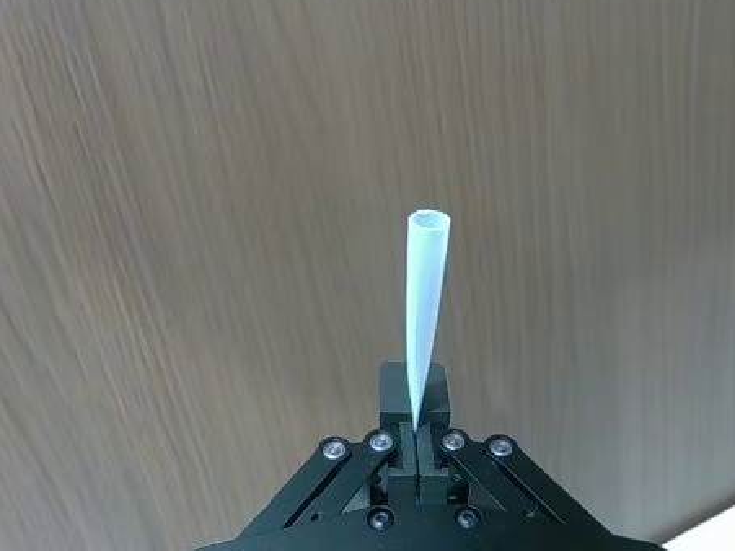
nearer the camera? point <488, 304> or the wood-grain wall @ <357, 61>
wood-grain wall @ <357, 61>

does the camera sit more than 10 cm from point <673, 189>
yes

